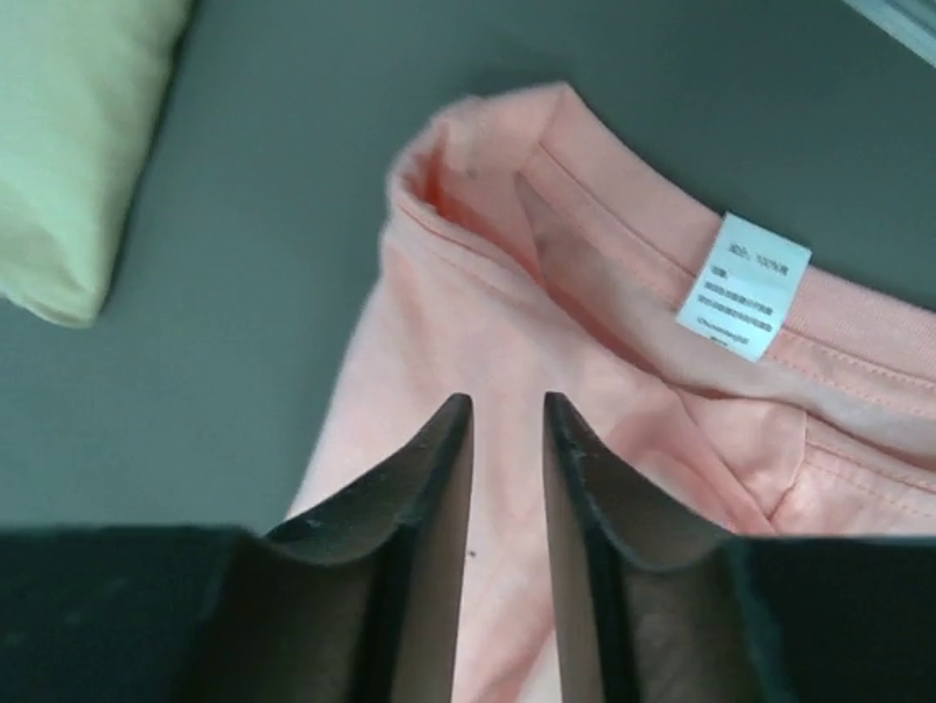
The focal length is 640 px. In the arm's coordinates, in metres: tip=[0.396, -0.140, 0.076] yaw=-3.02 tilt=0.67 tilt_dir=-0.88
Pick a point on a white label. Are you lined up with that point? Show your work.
White label: pixel (745, 286)
Going straight down, the gripper lands at: (562, 346)
Gap right in the picture ≈ 0.047 m
Gap up in the picture ≈ 0.022 m
Picture right, in the arm's axes = (cos(yaw), sin(yaw)) = (cos(-3.02), sin(-3.02)) = (-0.993, -0.121)
Picture up, in the arm's axes = (-sin(yaw), cos(yaw)) = (0.121, -0.993)
Move = gap right * picture right + gap up * picture up = 0.047 * (-0.993, -0.121) + 0.022 * (0.121, -0.993) = (-0.044, -0.028) m
Goal = tip + move = (0.396, -0.140) + (-0.044, -0.028) = (0.352, -0.168) m
Distance to move = sqrt((-0.044)^2 + (-0.028)^2) = 0.052 m
Lined up (within 0.02 m)? 0.052 >= 0.02, so no
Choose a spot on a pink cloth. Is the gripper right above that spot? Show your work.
Pink cloth: pixel (543, 257)
Going straight down, the gripper lands at: (562, 346)
Gap right in the picture ≈ -0.010 m
Gap up in the picture ≈ 0.022 m
Picture right, in the arm's axes = (cos(yaw), sin(yaw)) = (cos(-3.02), sin(-3.02)) = (-0.993, -0.121)
Picture up, in the arm's axes = (-sin(yaw), cos(yaw)) = (0.121, -0.993)
Move = gap right * picture right + gap up * picture up = -0.010 * (-0.993, -0.121) + 0.022 * (0.121, -0.993) = (0.013, -0.021) m
Goal = tip + move = (0.396, -0.140) + (0.013, -0.021) = (0.409, -0.161) m
Distance to move = sqrt(0.013^2 + (-0.021)^2) = 0.025 m
Lined up (within 0.02 m)? 0.025 >= 0.02, so no
